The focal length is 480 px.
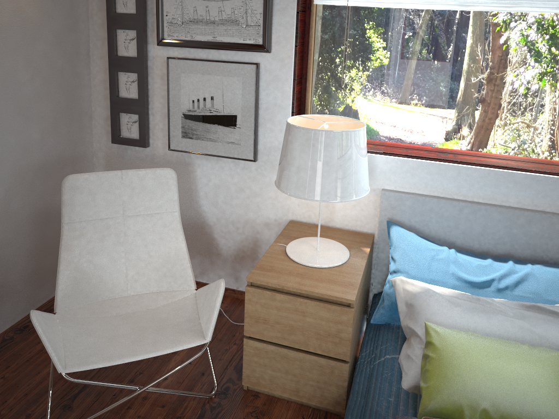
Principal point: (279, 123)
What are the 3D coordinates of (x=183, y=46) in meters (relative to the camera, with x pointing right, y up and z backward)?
(-0.49, 0.39, -2.43)

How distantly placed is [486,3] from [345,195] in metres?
1.06

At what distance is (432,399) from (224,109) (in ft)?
5.00

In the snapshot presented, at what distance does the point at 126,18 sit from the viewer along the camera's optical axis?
248 cm

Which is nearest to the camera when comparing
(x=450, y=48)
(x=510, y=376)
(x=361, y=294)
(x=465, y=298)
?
(x=510, y=376)

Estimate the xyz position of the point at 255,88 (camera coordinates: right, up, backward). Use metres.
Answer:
(-0.12, 0.17, -2.39)

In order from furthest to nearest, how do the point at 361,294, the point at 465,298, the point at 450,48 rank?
the point at 450,48
the point at 361,294
the point at 465,298

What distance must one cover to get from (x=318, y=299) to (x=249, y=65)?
113cm

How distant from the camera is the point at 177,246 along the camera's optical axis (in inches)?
87.2

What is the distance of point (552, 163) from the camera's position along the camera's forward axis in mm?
2162

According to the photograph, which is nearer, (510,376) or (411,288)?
(510,376)

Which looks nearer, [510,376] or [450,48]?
[510,376]

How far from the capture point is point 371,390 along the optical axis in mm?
1638

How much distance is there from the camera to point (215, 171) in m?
2.54

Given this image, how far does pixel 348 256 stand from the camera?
2.06m

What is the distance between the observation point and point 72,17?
2495 mm

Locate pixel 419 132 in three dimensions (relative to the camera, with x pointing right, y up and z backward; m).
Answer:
(0.68, -0.04, -2.32)

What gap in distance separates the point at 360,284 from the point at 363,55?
1.07 metres

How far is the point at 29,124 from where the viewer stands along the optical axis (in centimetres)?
229

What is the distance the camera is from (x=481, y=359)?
1.50m

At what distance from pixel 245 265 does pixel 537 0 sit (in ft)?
6.26

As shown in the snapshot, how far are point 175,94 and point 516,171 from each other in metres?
1.68
